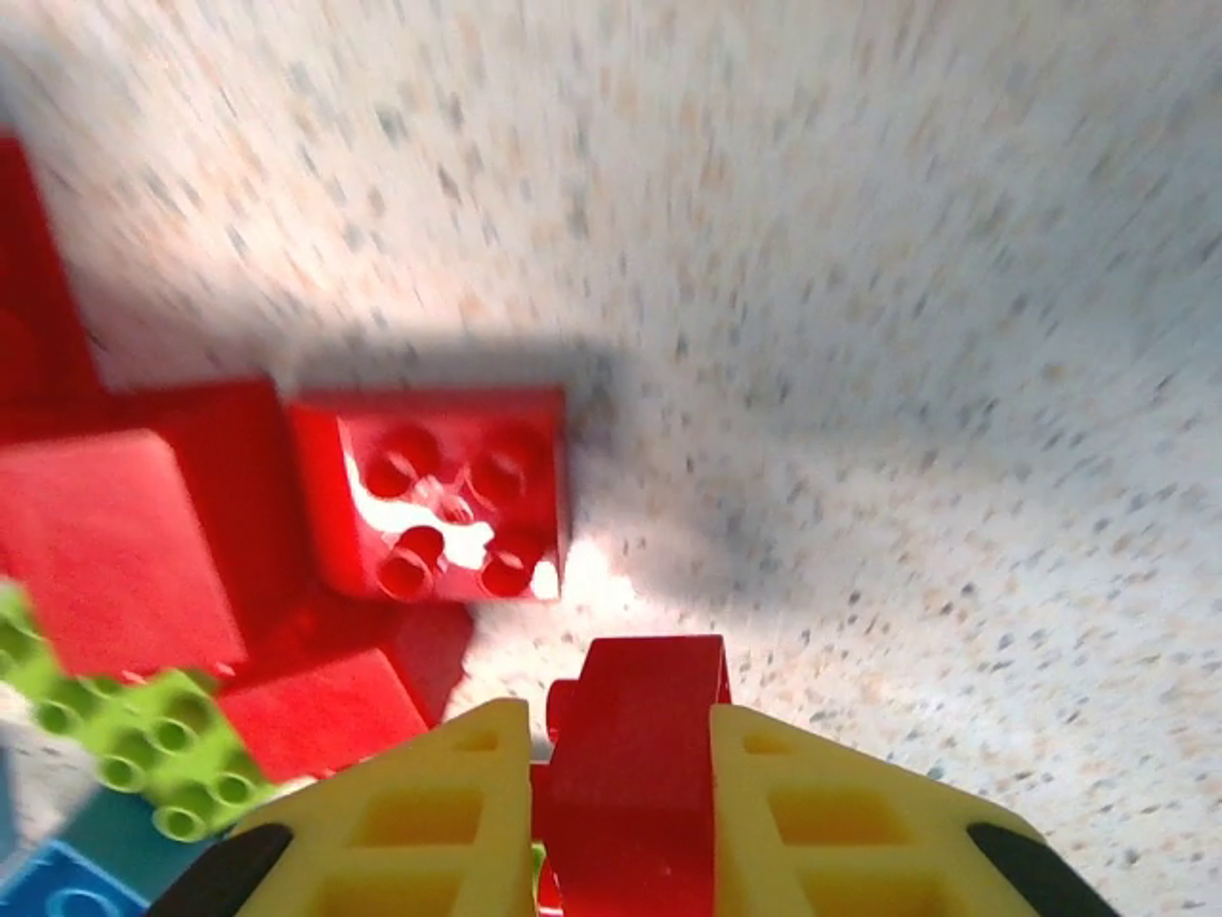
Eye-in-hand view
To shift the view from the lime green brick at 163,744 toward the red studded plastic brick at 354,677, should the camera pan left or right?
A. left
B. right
B
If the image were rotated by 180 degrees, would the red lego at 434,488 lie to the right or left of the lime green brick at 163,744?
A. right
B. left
B
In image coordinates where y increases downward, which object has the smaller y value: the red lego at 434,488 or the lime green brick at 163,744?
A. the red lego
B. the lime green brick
A
